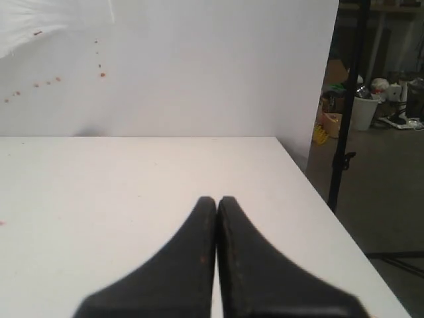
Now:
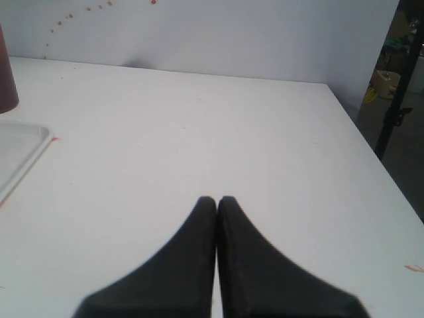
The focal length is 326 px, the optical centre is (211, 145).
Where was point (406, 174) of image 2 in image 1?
[365, 210]
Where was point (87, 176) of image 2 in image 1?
[32, 264]
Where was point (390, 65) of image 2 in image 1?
[335, 107]
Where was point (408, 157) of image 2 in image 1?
[365, 192]
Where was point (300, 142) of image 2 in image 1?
[254, 199]
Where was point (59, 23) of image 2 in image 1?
[6, 101]
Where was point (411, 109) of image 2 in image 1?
[354, 153]
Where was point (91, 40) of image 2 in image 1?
[40, 114]
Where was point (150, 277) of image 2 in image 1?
on the gripper
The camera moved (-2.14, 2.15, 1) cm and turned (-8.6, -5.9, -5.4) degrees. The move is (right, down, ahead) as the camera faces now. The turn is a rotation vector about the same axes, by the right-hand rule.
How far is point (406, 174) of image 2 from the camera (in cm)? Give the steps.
In image 1: (365, 210)
Lens distortion: small
Corrected for the turn = (365, 210) rotated by (8.6, 5.9, 5.4) degrees = (399, 179)
Shift in x = 399 - 406 = -7 px, too small to triangulate
Depth ~ 178.6 cm
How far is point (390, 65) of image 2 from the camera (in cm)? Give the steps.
In image 1: (335, 107)
Lens distortion: small
Corrected for the turn = (335, 107) rotated by (8.6, 5.9, 5.4) degrees = (385, 68)
Shift in x = 385 - 390 = -5 px, too small to triangulate
Depth ~ 289.1 cm
